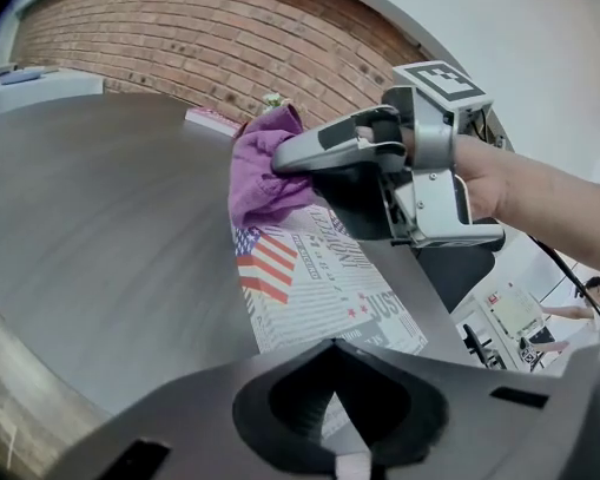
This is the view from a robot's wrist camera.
**Question:** For the log: distance between pixel column 252, row 184 and pixel column 411, row 290? (Unit: inches)
**Answer:** 14.0 in

**Question:** Pixel column 415, row 166 is how far from pixel column 316, row 321? (Unit: inches)
**Answer:** 5.0 in

**Question:** Distance of pixel column 452, row 112 from the lens? (Unit: inches)
**Answer:** 3.0 in

**Question:** From the camera, how far is pixel column 252, row 184? (Unit: inches)
**Answer:** 5.9 in

**Question:** Would pixel column 415, row 166 be farther from the viewpoint than pixel column 268, row 212?
**Answer:** no

**Question:** hey which is further back, pixel column 341, row 131 or pixel column 411, row 290
**Answer:** pixel column 411, row 290

